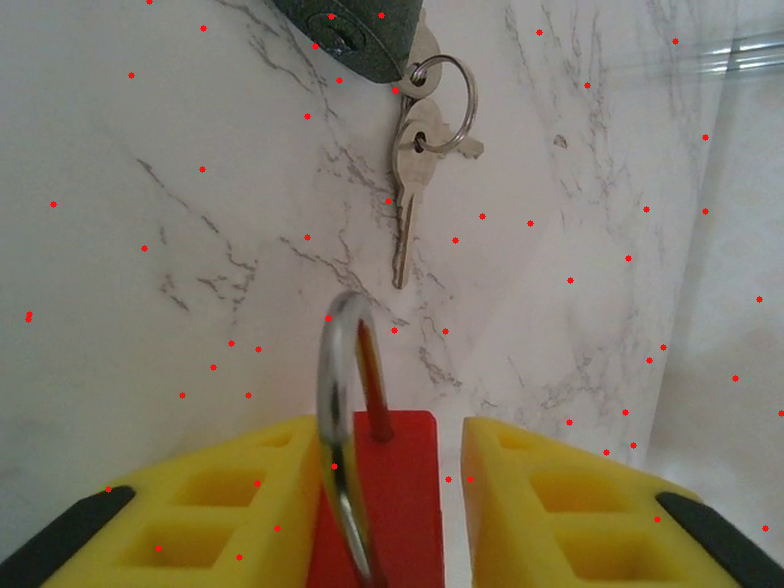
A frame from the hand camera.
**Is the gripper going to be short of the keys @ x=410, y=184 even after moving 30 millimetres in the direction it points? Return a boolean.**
true

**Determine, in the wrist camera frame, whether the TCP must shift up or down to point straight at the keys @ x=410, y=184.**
up

